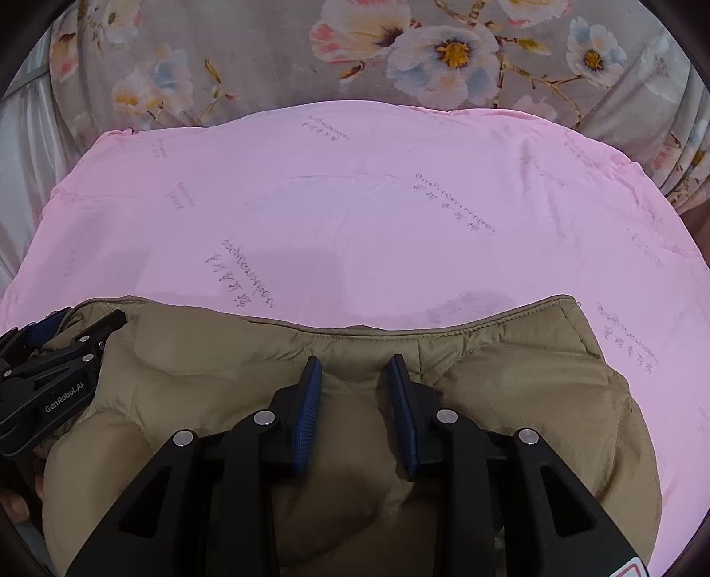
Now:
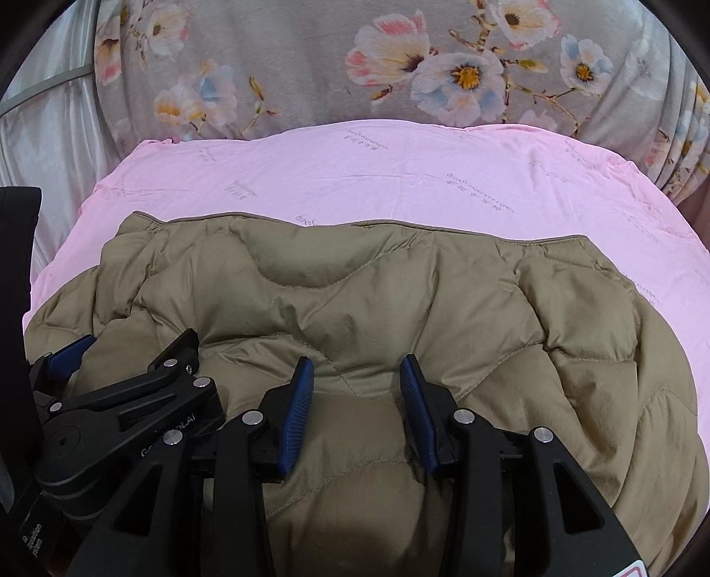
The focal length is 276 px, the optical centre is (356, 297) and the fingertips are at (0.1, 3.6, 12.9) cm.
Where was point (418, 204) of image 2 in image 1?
[369, 221]
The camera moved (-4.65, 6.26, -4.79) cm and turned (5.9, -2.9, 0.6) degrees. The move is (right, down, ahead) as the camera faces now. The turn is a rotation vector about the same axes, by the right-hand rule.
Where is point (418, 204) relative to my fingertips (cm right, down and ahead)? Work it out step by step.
Match in image 1: (369, 221)
Lens distortion: too large to triangulate
Estimated depth ≈ 29.8 cm
Right of the camera ≈ 7.1 cm
Down from the camera ≈ -10.7 cm
From the fingertips = (right, down, depth) − fingertips = (7.1, -10.7, 29.8) − (0.1, 3.6, 12.9) = (7.0, -14.3, 16.9) cm
If I closed now, would that point be between the fingertips? no
